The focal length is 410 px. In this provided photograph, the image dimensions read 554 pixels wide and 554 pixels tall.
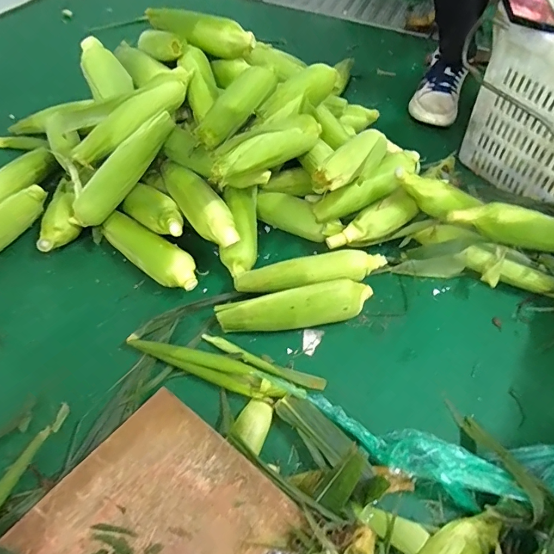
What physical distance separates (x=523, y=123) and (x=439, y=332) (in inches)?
16.08

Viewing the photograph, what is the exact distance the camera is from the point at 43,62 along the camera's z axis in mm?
1185

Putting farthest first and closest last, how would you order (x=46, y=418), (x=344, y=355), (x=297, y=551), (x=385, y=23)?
(x=385, y=23)
(x=344, y=355)
(x=46, y=418)
(x=297, y=551)

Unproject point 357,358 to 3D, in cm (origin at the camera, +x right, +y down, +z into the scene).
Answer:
(11.6, 11.7, 59.2)

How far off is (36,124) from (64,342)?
0.508 m

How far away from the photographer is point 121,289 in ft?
2.129

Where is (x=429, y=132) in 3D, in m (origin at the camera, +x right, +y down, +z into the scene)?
(0.365, -0.346, 0.981)

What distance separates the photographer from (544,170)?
0.718 metres

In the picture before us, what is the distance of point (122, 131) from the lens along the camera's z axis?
2.093 ft

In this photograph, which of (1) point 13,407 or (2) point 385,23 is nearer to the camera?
(1) point 13,407

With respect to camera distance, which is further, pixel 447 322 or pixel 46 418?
pixel 447 322

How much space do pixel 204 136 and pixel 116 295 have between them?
0.277 meters

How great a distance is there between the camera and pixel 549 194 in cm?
72.6

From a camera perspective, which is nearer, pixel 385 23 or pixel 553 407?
pixel 553 407

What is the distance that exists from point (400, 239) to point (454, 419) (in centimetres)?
29.5

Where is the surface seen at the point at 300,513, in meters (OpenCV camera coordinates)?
(0.025, 0.252, 0.443)

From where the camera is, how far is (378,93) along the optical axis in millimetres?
1051

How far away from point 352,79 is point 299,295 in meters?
0.769

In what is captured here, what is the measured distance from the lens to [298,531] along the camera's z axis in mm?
428

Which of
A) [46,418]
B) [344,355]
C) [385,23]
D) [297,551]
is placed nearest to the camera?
[297,551]

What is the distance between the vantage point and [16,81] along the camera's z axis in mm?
1147

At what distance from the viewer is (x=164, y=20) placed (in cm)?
73.6

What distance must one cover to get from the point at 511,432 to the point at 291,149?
496 mm
